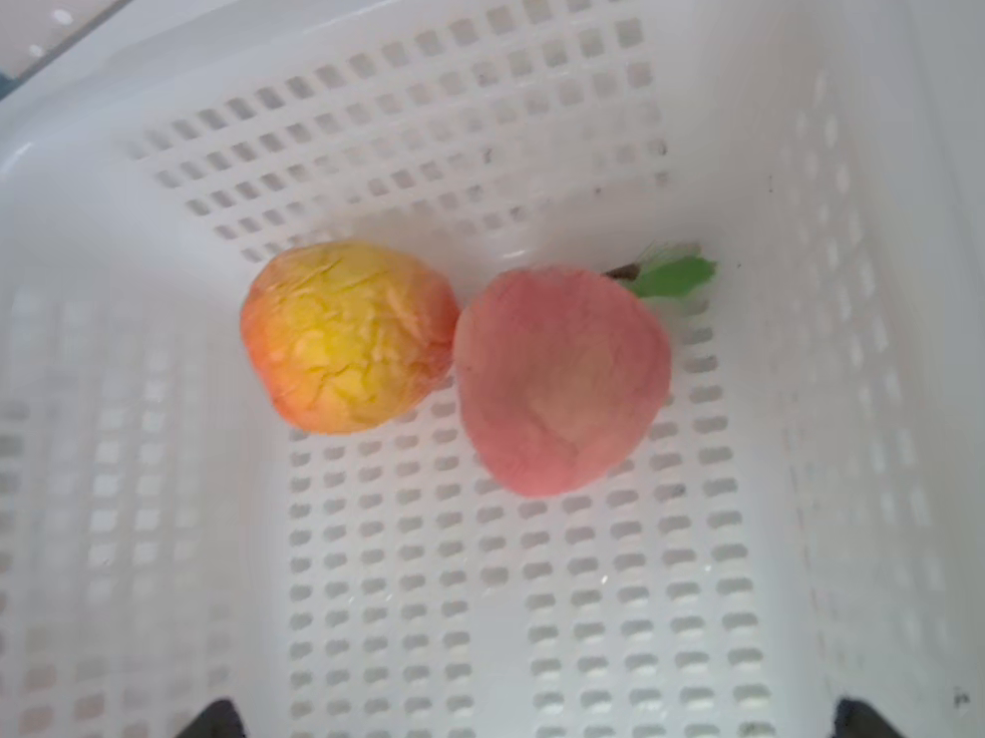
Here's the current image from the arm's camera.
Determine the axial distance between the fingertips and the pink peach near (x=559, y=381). 9.8 cm
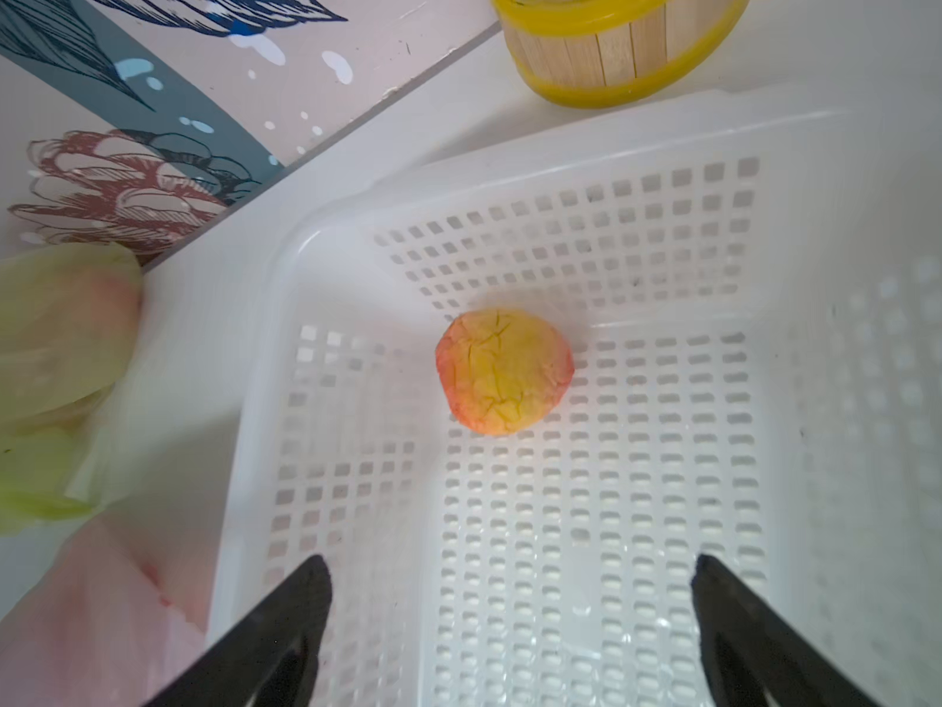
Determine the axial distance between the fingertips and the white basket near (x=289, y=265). 12.7 cm
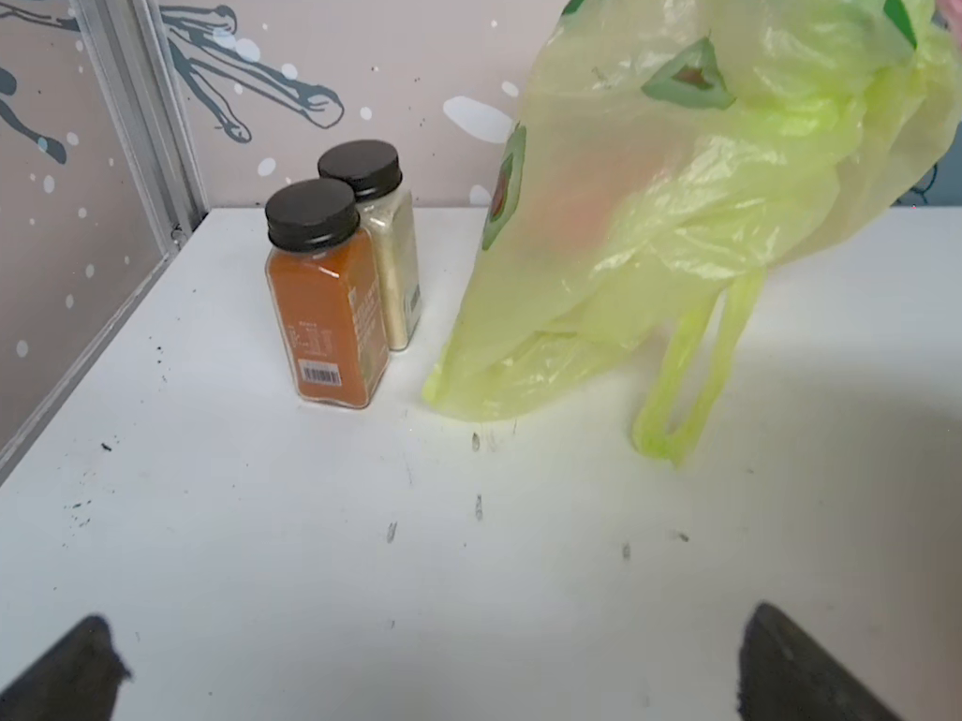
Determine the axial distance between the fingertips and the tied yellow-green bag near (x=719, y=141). 16.7 cm
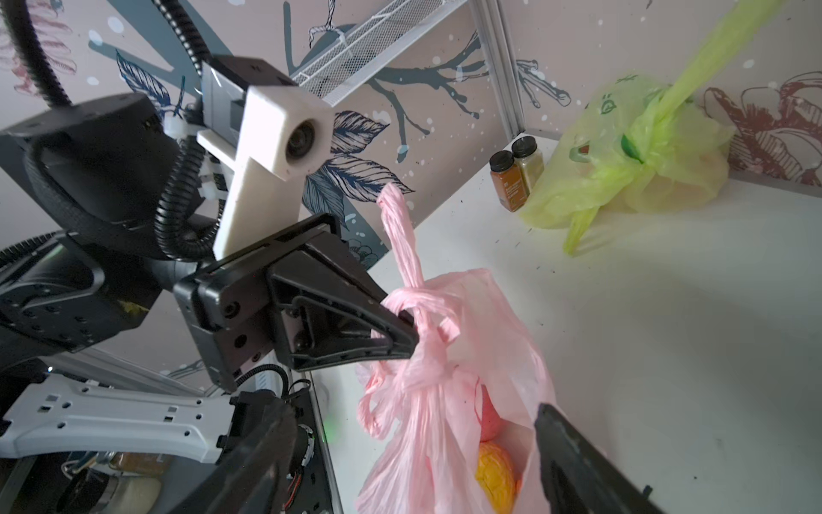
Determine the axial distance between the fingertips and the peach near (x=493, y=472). 11.3 cm
